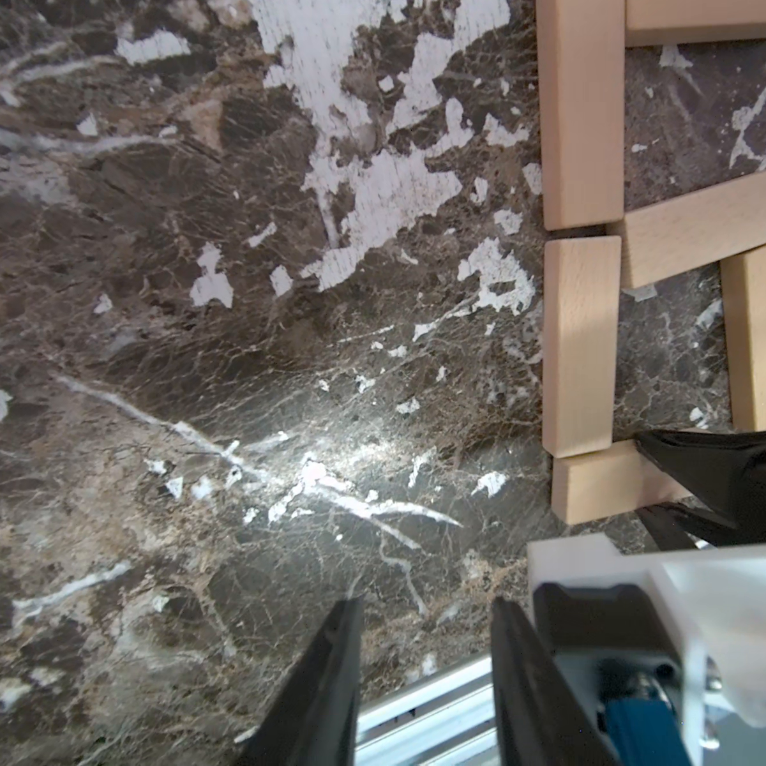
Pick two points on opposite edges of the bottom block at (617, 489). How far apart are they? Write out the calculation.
Real size ≈ 3.4 cm
Edge pixels: (608, 448), (623, 513)
Size in the image = sqrt((623 - 608)^2 + (513 - 448)^2) = 67 px
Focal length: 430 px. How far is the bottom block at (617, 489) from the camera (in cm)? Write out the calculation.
Distance = focal length * real size / size in the image = 430 * 3.4 / 67 = 21.8 cm
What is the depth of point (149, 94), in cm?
13.9
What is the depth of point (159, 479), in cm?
16.6
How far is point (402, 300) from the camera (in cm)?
17.5
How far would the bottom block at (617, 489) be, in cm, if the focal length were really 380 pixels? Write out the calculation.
Distance = focal length * real size / size in the image = 380 * 3.4 / 67 = 19.3 cm
